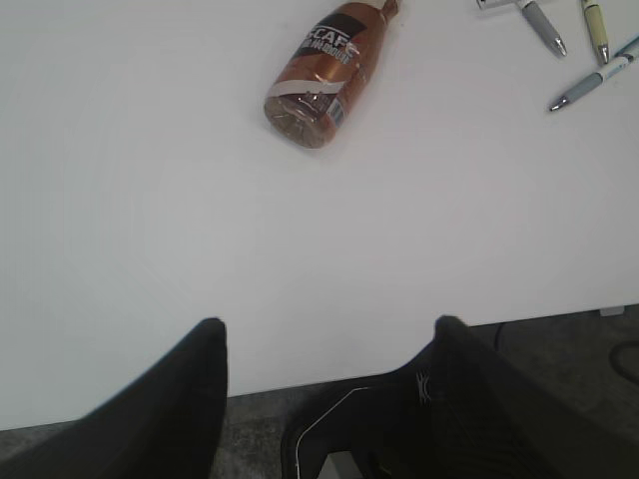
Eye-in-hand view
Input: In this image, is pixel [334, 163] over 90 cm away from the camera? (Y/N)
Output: N
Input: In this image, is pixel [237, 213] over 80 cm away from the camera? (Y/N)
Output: N
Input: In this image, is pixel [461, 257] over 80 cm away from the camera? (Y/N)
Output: N
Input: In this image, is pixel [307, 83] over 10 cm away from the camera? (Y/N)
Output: Y
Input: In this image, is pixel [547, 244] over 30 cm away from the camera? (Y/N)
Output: Y
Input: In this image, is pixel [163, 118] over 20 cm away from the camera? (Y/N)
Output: Y
